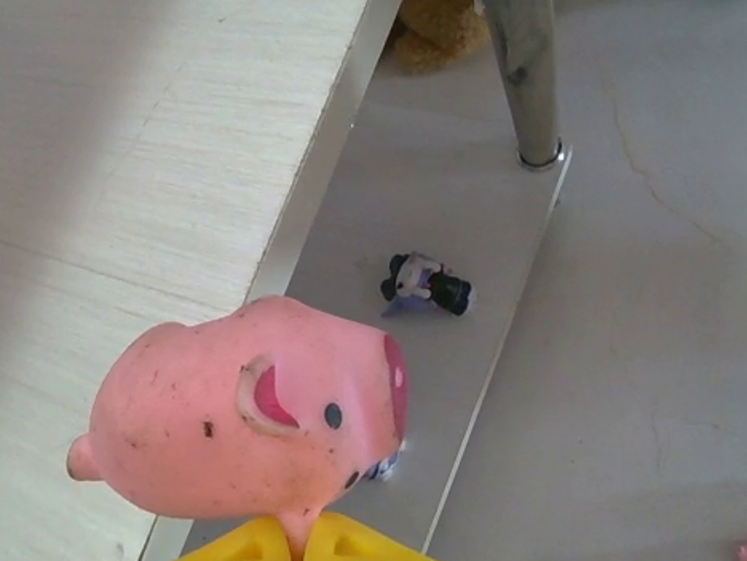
Operator: Sorting the dark figurine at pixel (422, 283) and the pink pig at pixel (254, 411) by pixel row counted from the top, smallest first, which ends up first in the list: the dark figurine or the pink pig?
Robot: the dark figurine
Operator: A gripper sweeps horizontally across the image from the right edge to the left edge. Which does it pass first, the dark figurine or the pink pig?
Robot: the dark figurine
Operator: Say the pink pig is blown rightward. Does it drift toward the edge or the middle of the image?
Robot: the middle
Operator: With fake shallow focus locked on the nearest part of the scene, which of the pink pig or the dark figurine would look softer?
Robot: the dark figurine
Operator: After a quarter turn clockwise of the image, which of the dark figurine or the pink pig lies closer to the right edge?
Robot: the dark figurine
